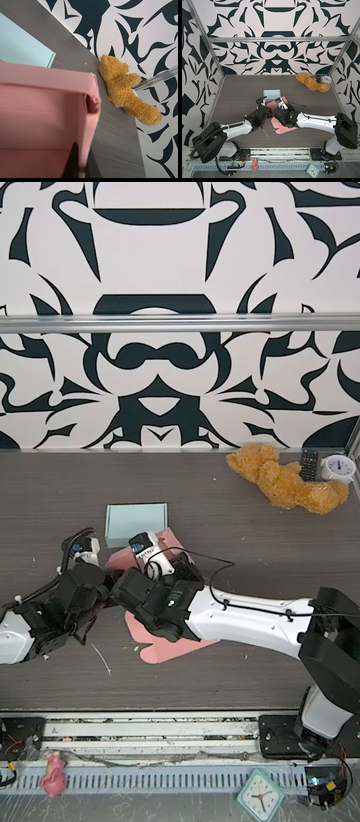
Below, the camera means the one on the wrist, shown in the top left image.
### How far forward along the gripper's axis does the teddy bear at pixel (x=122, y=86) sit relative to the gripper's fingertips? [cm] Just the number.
28.5

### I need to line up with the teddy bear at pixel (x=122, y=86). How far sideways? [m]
right: 0.164

